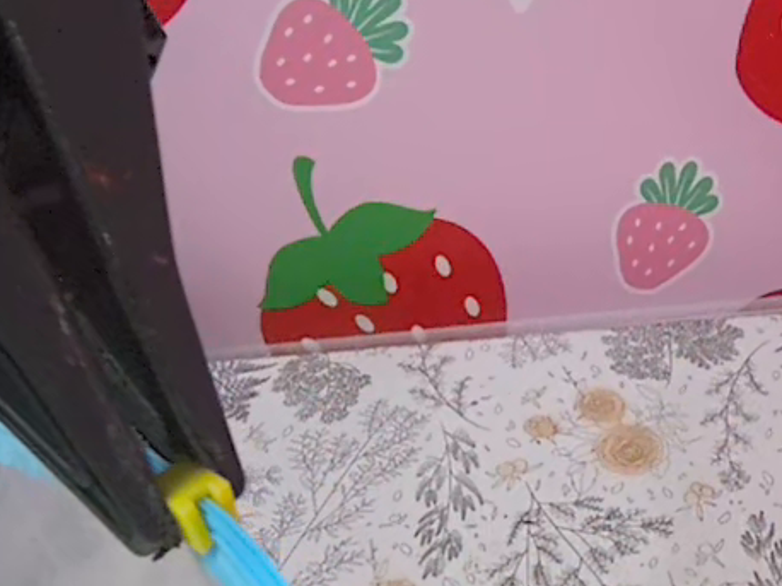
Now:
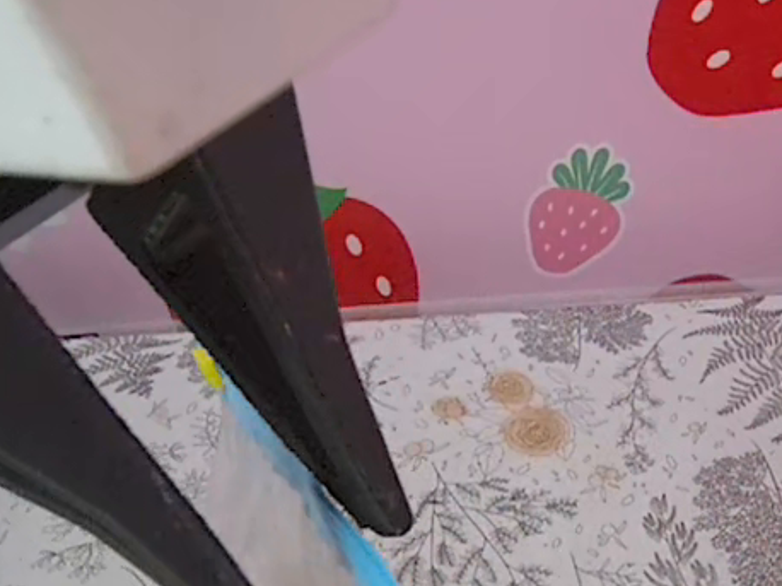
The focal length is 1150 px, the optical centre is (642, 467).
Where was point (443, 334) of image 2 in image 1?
[533, 352]
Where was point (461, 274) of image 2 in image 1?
[549, 292]
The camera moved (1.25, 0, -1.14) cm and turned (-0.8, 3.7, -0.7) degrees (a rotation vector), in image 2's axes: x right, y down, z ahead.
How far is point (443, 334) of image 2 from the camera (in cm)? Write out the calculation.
Match in image 1: (533, 352)
Lens distortion: small, but non-square pixels can throw off triangulation
Depth by eye ≈ 73.1 cm
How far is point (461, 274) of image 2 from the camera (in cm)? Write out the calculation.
Match in image 1: (549, 292)
Lens distortion: small, but non-square pixels can throw off triangulation
Depth by eye ≈ 80.6 cm
